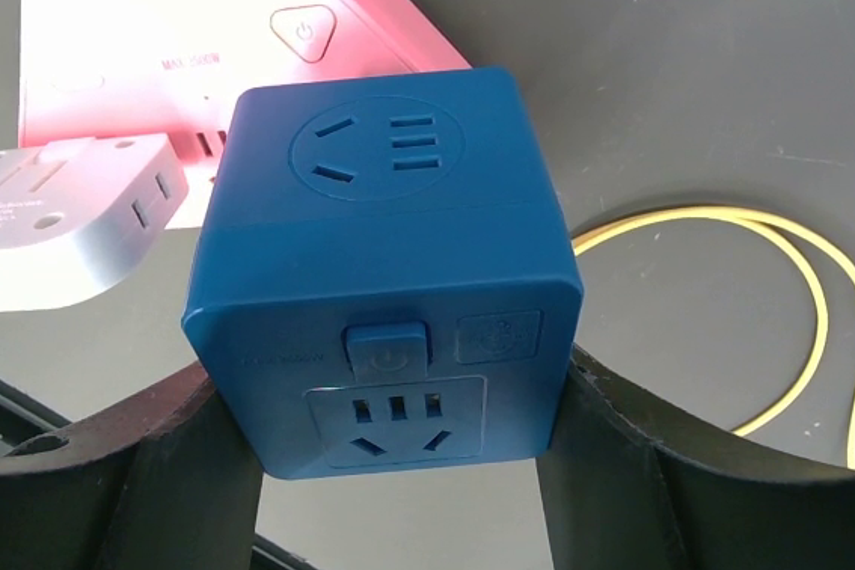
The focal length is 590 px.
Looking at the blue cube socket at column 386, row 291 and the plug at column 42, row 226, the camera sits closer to the blue cube socket.
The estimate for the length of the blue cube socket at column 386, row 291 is eight centimetres.
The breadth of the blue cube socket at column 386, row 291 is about six centimetres.
